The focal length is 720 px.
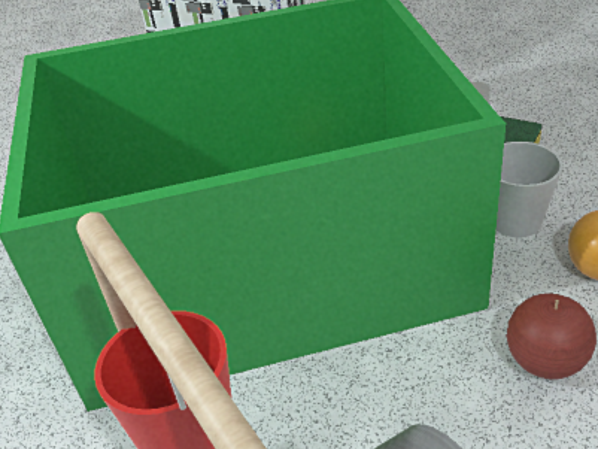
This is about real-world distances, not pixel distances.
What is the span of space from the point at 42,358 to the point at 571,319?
51.1cm

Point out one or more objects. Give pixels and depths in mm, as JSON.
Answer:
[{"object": "cup", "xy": [172, 425], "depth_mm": 350}]

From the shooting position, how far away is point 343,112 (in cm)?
87.4

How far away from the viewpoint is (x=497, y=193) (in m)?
0.620

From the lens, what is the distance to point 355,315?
0.676 meters

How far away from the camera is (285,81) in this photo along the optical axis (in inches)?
32.72

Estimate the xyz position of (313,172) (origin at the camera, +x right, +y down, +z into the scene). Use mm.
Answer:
(12, -41, 562)

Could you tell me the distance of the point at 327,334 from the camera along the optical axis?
0.684 metres

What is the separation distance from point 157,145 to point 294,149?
0.546 feet

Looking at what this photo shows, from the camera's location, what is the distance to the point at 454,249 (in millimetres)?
651

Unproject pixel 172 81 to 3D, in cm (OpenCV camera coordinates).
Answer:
(-14.0, -15.8, 80.1)

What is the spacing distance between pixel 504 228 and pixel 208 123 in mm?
361

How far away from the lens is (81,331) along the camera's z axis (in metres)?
0.611

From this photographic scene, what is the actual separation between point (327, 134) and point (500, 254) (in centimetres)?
26.1

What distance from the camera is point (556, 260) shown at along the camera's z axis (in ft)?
2.483
